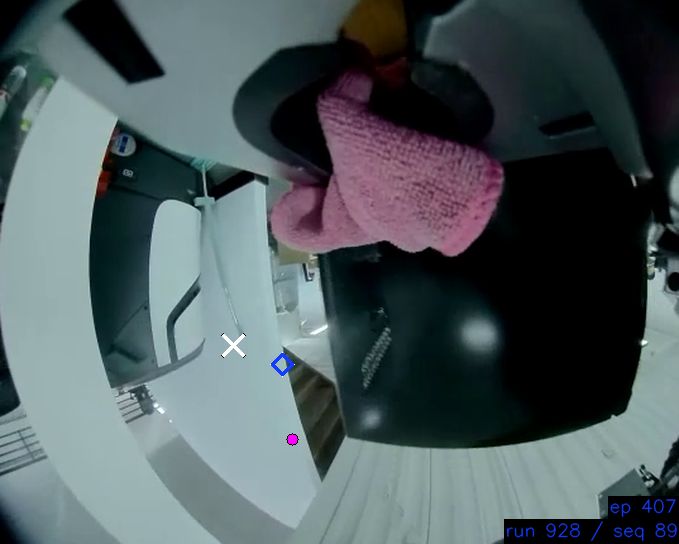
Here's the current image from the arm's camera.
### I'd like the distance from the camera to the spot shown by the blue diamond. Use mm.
~1114 mm

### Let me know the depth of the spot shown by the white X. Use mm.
~1171 mm

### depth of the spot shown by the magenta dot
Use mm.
~1045 mm

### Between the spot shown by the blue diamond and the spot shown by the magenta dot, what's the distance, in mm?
~566 mm

